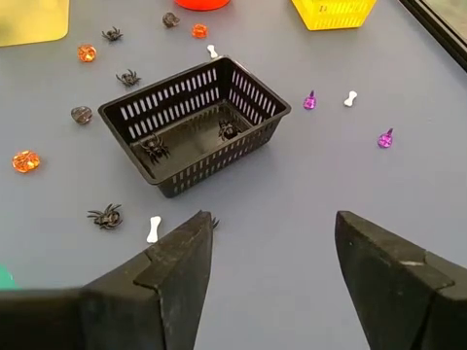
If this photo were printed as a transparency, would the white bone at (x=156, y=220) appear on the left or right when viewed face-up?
Left.

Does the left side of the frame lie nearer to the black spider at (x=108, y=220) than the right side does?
Yes.

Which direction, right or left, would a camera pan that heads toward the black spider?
Left.

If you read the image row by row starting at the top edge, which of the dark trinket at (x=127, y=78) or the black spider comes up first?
The dark trinket.

